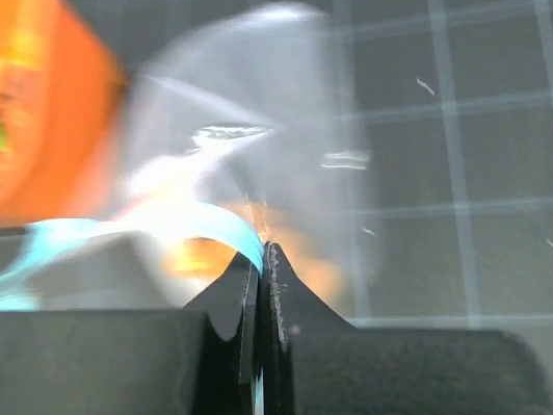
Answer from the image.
Q1. Find the depth of the spot at (465, 262).
Options: 0.881 m | 4.211 m | 0.403 m | 1.926 m
A1. 0.403 m

Q2. For the log: distance between the spot at (365, 227) and the spot at (72, 30)?
Options: 0.364 m | 0.746 m
A2. 0.364 m

Q3. Please give distance of the spot at (319, 216) from the spot at (546, 215).
Options: 0.144 m | 0.219 m
A3. 0.219 m

Q4. What depth does the camera see the spot at (97, 148) at?
Options: 0.250 m | 0.455 m | 1.506 m | 0.827 m
A4. 0.455 m

Q5. How distant is the spot at (97, 148) from the spot at (345, 378)?
Options: 2.099 m | 0.784 m | 0.479 m | 1.283 m
A5. 0.479 m

Q6. Give me the depth of the spot at (546, 215).
Options: 0.395 m | 0.825 m
A6. 0.395 m

Q7. Of the spot at (319, 216) and the spot at (345, 378), which is a longer way from the camera?
Options: the spot at (345, 378) | the spot at (319, 216)
A7. the spot at (319, 216)

Q8. what depth is the spot at (365, 227) at
Options: 0.183 m | 0.120 m | 0.281 m | 0.430 m
A8. 0.430 m

